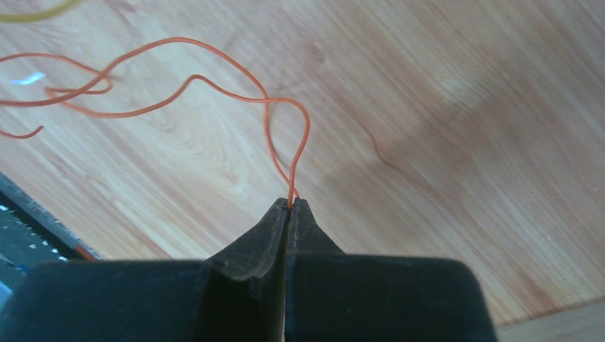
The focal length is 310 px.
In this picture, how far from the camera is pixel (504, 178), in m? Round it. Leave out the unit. 0.14
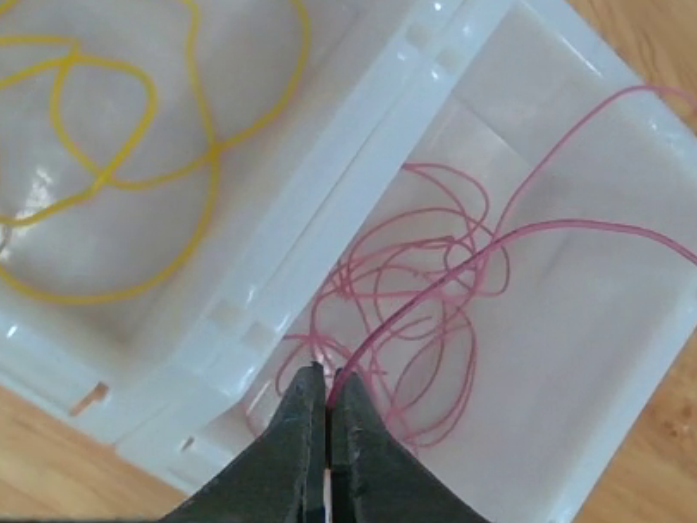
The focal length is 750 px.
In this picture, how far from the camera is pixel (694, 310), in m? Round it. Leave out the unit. 0.23
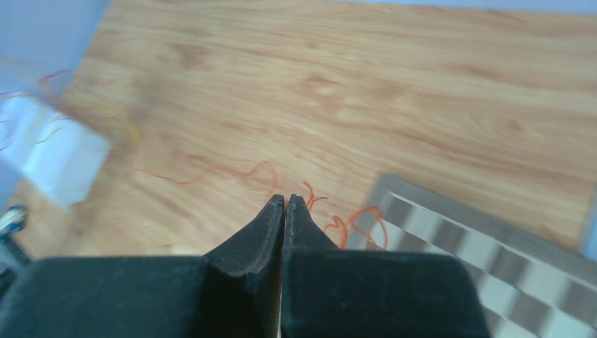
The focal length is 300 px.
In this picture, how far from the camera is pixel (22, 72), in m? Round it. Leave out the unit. 0.78
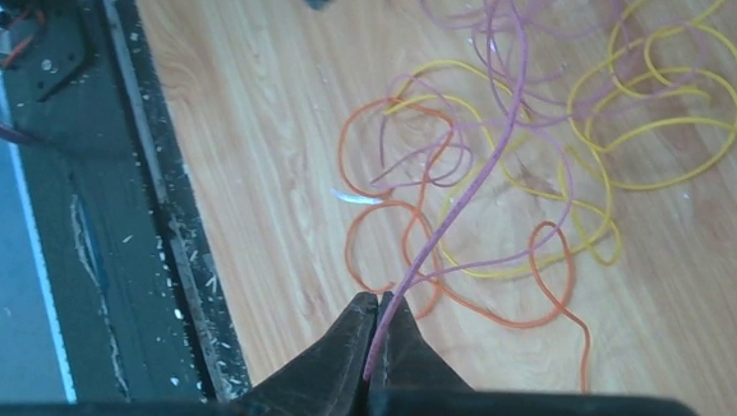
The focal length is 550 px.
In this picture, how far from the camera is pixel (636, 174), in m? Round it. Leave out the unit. 0.24
